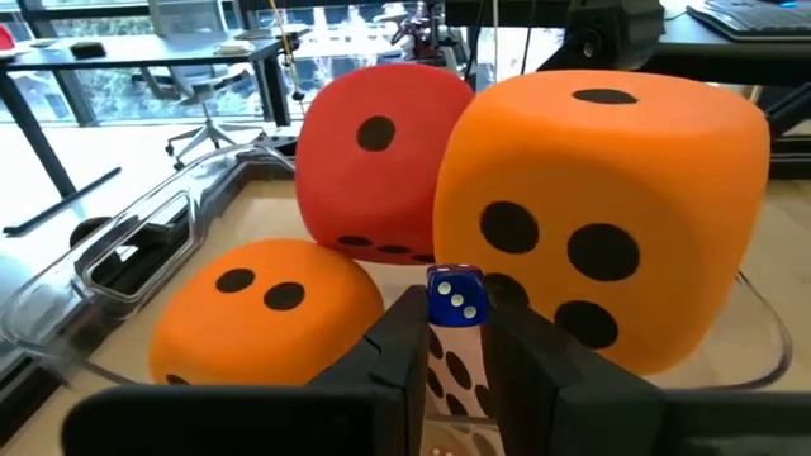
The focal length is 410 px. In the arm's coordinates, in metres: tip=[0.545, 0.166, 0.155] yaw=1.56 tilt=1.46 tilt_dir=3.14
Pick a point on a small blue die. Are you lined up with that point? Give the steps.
Small blue die: pixel (455, 298)
Where the gripper would land, going straight down: (447, 304)
Offset right in the picture ≈ 0.002 m
Offset up in the picture ≈ -0.005 m
Picture right, in the arm's axes = (cos(yaw), sin(yaw)) = (cos(1.56), sin(1.56)) = (0.011, 1.000)
Picture up, in the arm's axes = (-sin(yaw), cos(yaw)) = (-1.000, 0.011)
Move = offset right × picture right + offset up × picture up = 0.002 × (0.011, 1.000) + (-0.005) × (-1.000, 0.011) = (0.005, 0.002) m
Goal = tip + move = (0.545, 0.166) + (0.005, 0.002) = (0.550, 0.168) m
Length of the move = √(0.005² + 0.002²) = 0.005 m
Lined up (within 0.02 m)? 0.005 < 0.02, so yes
